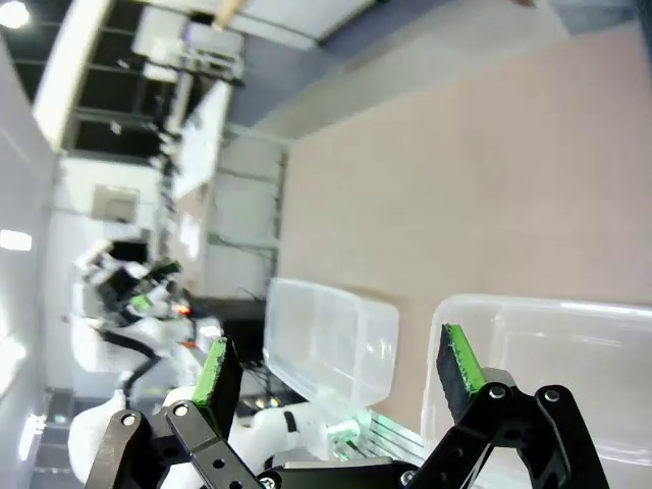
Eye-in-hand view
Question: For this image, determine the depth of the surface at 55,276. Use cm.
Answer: 382.3 cm

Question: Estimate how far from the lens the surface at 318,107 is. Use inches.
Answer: 96.1 in

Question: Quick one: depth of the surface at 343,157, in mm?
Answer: 773 mm

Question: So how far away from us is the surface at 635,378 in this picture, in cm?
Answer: 27.8 cm

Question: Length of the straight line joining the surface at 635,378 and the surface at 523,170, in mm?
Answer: 293 mm

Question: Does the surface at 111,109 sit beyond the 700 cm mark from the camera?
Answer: Nope

